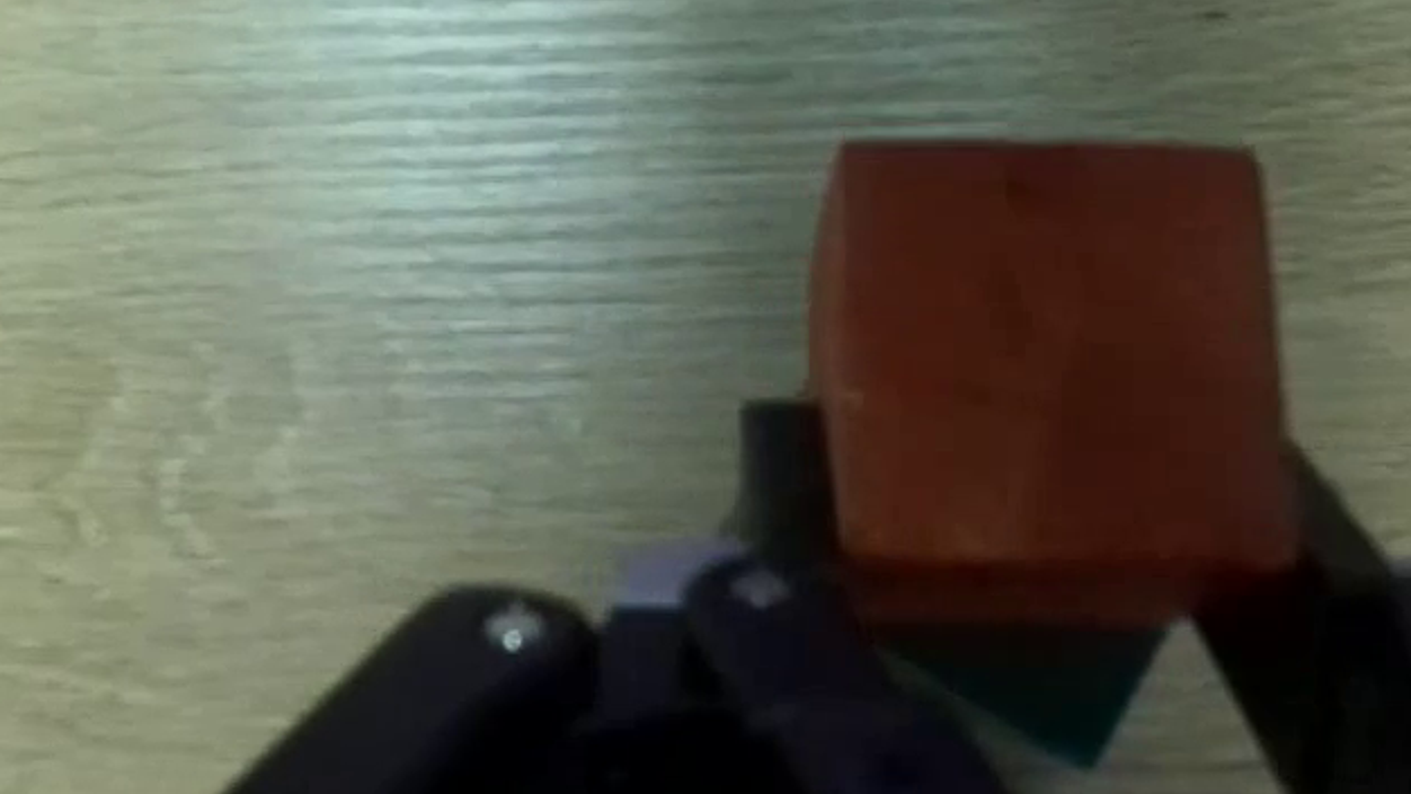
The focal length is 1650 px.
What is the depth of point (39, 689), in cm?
24.0
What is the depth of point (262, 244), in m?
0.25
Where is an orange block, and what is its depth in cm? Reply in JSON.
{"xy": [1040, 330], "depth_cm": 14.7}
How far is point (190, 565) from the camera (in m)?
0.24
